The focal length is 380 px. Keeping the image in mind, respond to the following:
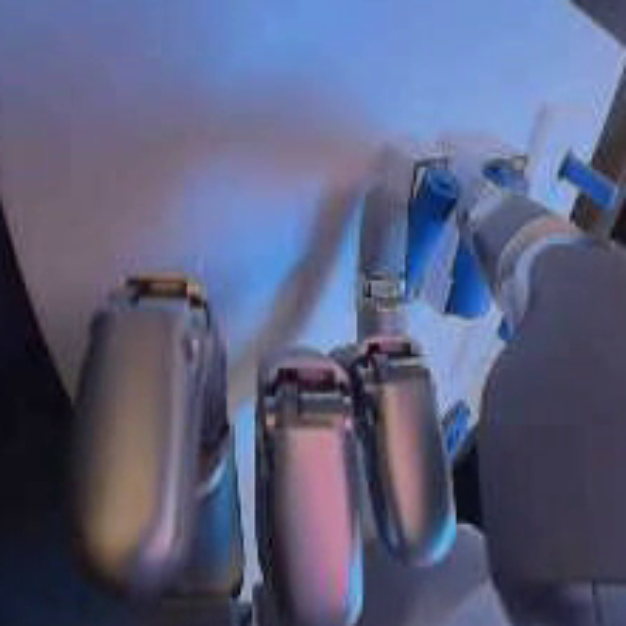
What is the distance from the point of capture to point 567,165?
0.671 ft

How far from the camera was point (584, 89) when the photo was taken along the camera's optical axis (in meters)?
0.194

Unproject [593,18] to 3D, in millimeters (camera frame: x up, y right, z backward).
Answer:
(148, 156, -160)

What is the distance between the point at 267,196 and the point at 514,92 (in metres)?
0.126

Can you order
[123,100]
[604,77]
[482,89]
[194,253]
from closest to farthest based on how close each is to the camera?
[123,100] < [194,253] < [482,89] < [604,77]

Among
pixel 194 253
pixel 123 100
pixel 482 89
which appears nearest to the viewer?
pixel 123 100

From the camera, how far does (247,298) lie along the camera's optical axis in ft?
0.398

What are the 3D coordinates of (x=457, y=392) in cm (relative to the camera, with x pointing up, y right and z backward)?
(-5.6, 12.2, -31.0)

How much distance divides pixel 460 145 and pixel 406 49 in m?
0.052

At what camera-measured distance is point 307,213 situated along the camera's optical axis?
119 millimetres

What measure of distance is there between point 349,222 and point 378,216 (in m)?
0.013

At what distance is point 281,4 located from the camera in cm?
8.3

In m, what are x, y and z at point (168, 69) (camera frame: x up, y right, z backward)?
(0.041, -0.034, -0.078)

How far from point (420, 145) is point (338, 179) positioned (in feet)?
0.122

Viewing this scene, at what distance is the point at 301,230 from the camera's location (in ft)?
0.399

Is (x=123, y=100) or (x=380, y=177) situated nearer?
(x=123, y=100)

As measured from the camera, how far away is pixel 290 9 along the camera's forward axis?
0.085 m

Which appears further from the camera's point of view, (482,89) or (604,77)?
(604,77)

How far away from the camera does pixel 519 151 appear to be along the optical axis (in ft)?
0.581

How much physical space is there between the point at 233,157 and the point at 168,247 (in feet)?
0.080

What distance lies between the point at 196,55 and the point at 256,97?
18mm

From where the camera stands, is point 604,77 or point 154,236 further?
point 604,77

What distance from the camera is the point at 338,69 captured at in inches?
3.96
